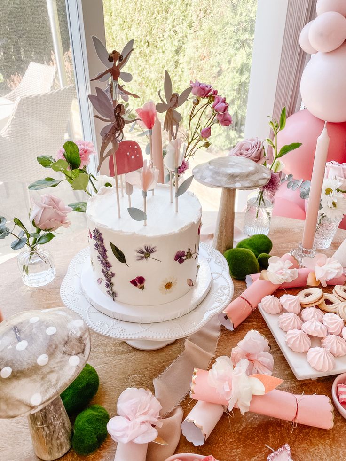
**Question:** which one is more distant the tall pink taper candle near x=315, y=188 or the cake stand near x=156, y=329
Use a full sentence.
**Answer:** Of the tall pink taper candle near x=315, y=188 and the cake stand near x=156, y=329, the more distant from the viewpoint is the tall pink taper candle.

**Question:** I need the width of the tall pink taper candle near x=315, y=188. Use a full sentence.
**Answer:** The tall pink taper candle near x=315, y=188 measures 0.022 meters across.

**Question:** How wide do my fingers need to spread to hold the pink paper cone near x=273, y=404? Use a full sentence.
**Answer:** A gripper closing on the pink paper cone near x=273, y=404 needs an opening of about 0.041 meters.

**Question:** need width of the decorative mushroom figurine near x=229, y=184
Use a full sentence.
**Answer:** The decorative mushroom figurine near x=229, y=184 is approximately 0.137 meters in width.

